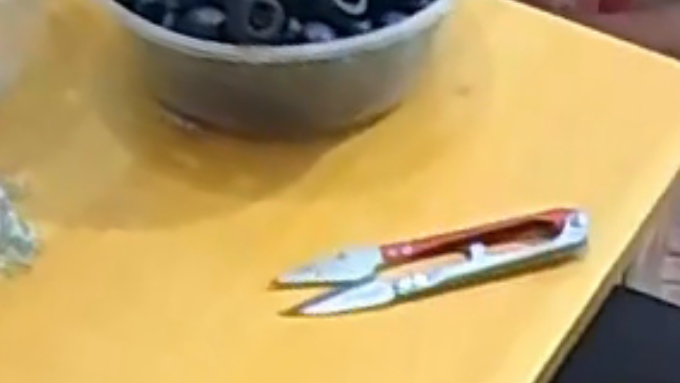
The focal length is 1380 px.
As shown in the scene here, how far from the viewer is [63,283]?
45.5cm

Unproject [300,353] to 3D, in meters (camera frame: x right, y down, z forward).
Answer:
(-0.012, 0.050, 0.433)

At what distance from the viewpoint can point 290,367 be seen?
0.430 m

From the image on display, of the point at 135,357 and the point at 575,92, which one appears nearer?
the point at 135,357

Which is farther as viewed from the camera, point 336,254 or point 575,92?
point 575,92

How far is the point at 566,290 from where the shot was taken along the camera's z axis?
0.440 metres

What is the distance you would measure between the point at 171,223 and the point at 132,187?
20 mm

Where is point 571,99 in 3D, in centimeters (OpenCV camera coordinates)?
(8.6, -3.5, 51.2)

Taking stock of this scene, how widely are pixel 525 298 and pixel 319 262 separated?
0.068 m

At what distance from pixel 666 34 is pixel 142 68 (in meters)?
0.668

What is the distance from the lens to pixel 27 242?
1.524 feet

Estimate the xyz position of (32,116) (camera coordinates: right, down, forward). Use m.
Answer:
(-0.104, -0.026, 0.491)

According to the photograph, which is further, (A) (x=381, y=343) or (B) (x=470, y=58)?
(B) (x=470, y=58)

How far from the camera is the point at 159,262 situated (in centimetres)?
46.3

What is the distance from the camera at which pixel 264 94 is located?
0.505 meters

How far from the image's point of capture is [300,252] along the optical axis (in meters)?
0.465

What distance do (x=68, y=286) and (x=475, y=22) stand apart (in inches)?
7.32

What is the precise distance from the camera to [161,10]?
1.530ft

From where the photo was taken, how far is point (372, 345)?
43.4 centimetres

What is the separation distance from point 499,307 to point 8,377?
0.150 meters

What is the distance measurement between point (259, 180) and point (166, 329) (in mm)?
69
